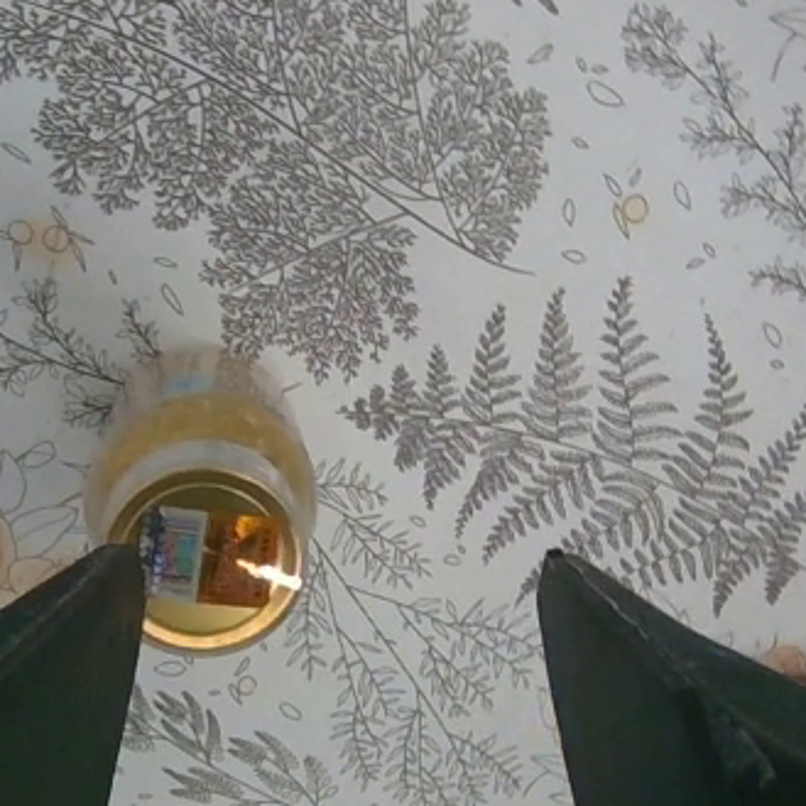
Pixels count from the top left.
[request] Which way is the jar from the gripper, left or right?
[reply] left
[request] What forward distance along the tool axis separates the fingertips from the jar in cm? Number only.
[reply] 2.9
